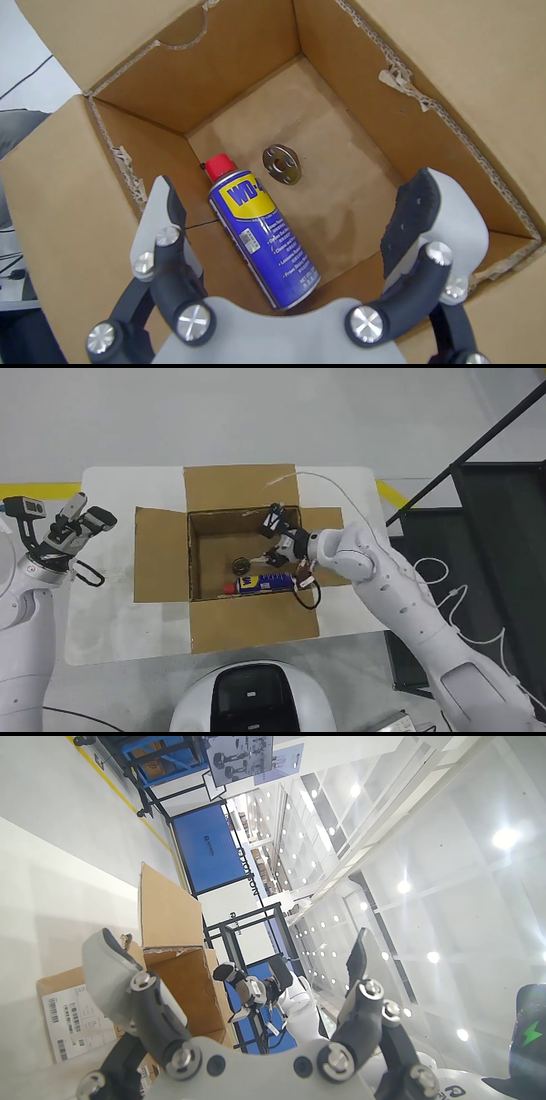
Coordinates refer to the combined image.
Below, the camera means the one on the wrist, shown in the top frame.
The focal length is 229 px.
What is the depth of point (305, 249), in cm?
30.4
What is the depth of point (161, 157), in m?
0.250
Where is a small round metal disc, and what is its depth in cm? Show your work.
Location: (280, 164)
Edge pixels: (266, 148), (299, 180)
Apparent size = √((299 - 266)² + (180 - 148)²) = 46 px
Actual size ≈ 5.9 cm
Distance from the camera = focal length × actual size / apparent size = 229 × 5.9 / 46 = 29.4 cm
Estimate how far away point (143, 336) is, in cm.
7.3
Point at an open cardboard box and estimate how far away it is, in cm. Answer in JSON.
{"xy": [423, 17], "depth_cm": 15.2}
